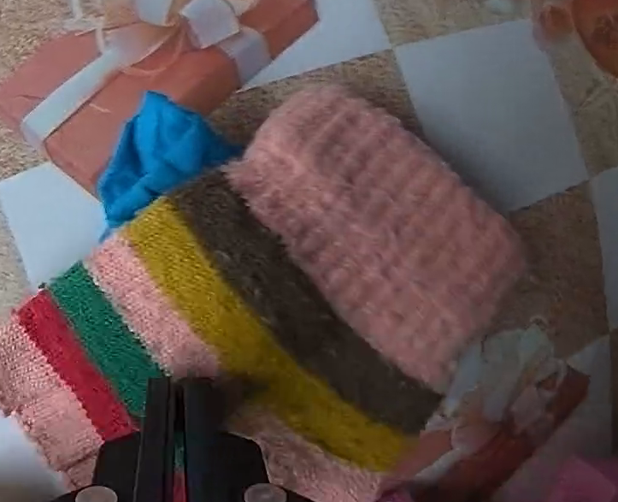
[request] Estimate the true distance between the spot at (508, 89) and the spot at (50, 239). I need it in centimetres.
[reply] 16 cm.
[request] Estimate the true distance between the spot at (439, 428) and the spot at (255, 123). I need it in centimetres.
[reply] 12 cm.
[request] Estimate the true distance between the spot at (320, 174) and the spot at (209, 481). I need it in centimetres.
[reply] 7 cm.
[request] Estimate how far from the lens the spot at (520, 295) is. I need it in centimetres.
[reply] 18 cm.
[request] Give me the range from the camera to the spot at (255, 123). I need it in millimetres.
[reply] 153 mm.
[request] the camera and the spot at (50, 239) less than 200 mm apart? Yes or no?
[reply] Yes.
